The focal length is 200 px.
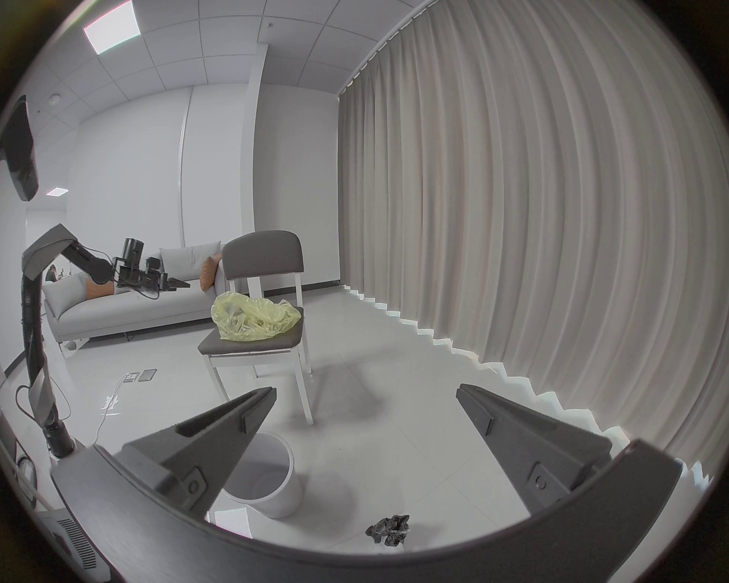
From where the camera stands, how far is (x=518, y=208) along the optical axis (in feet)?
2.60

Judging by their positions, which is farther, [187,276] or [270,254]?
[187,276]

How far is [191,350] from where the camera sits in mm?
1212

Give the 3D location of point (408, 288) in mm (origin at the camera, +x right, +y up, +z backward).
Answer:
(376, 29, -1645)

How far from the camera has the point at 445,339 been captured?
139.3 centimetres

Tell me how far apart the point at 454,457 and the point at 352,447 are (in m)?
0.40

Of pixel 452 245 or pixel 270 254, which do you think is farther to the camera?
pixel 452 245

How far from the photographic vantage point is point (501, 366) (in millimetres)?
1005

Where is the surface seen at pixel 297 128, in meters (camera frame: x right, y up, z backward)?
(-0.894, 2.202, -2.099)

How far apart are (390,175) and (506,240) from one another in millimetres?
1163

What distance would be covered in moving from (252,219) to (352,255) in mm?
1254

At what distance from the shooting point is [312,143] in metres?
2.25

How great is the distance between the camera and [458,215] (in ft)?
3.70

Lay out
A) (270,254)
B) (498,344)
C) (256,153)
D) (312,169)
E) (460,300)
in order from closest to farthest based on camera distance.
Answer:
(270,254) → (498,344) → (460,300) → (256,153) → (312,169)

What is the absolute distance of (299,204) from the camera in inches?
94.39

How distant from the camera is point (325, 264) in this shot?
276.7 cm

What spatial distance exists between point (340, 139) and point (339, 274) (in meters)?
1.94

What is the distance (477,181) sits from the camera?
36.87 inches

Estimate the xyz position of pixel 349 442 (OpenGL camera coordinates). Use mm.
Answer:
(-59, -603, -670)

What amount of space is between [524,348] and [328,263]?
2475 millimetres

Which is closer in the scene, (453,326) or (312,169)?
(453,326)

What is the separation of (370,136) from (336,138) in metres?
0.95

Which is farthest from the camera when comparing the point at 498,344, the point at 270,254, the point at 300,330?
the point at 498,344
